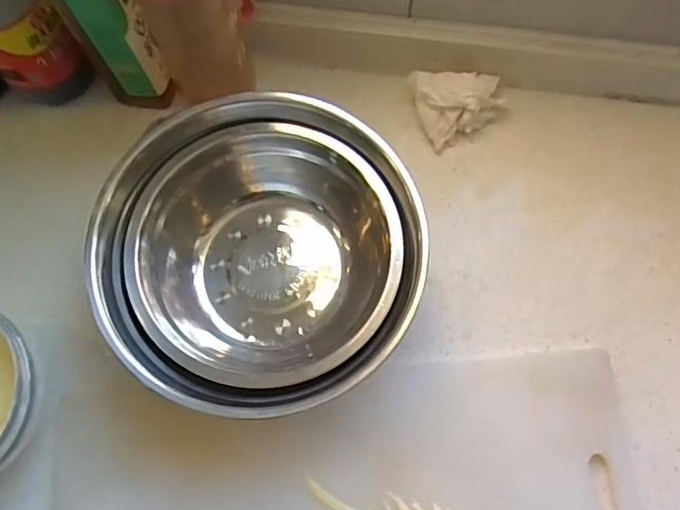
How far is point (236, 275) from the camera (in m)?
0.404
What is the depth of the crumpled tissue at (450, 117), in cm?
50.6
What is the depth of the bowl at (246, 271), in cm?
45.0
